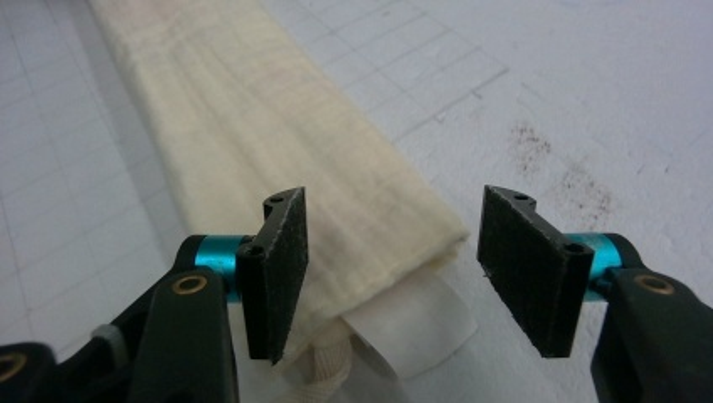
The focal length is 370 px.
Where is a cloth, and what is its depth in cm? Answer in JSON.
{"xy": [286, 115], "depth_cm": 14.0}
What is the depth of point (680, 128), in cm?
14.7
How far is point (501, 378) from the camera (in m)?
0.10
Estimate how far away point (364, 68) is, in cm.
17.7
